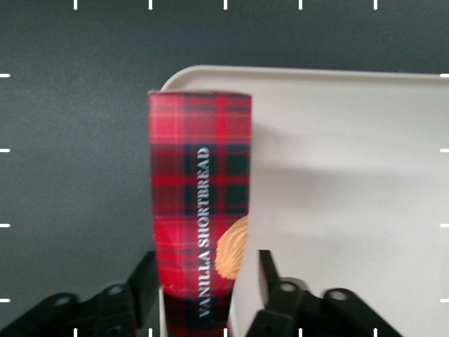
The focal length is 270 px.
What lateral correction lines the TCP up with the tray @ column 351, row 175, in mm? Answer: right 116mm
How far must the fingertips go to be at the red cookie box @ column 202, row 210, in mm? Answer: 65mm
